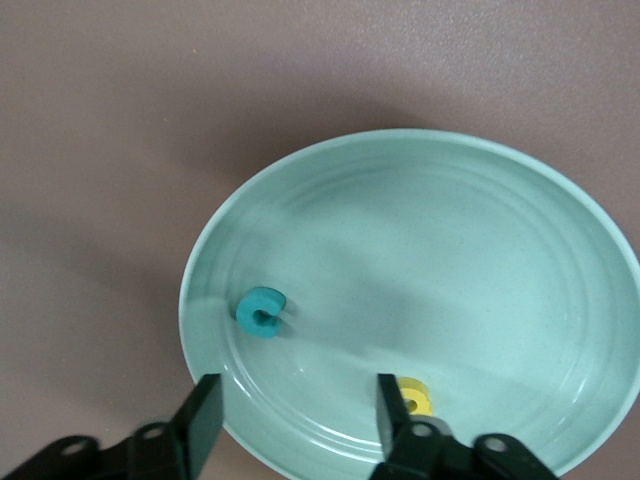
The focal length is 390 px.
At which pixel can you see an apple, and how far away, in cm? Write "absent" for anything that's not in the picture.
absent
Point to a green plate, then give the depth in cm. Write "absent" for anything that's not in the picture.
<479, 260>, 16.9 centimeters
